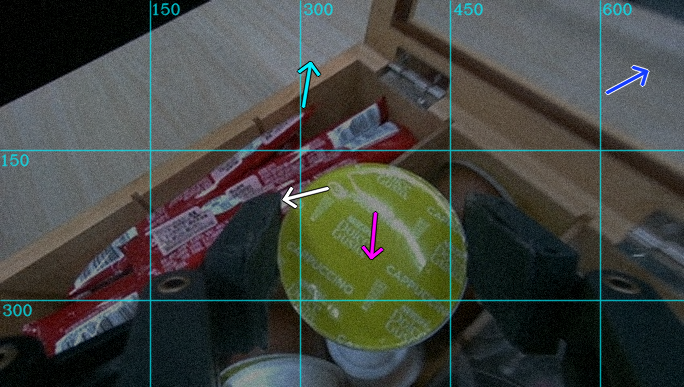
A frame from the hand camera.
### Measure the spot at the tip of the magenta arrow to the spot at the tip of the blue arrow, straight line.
0.312 m

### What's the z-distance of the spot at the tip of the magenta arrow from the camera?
0.083 m from the camera.

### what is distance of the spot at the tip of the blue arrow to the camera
Approximately 0.267 m.

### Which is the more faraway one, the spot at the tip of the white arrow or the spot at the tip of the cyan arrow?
The more distant is the spot at the tip of the cyan arrow.

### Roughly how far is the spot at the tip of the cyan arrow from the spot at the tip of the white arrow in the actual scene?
Close to 0.204 m.

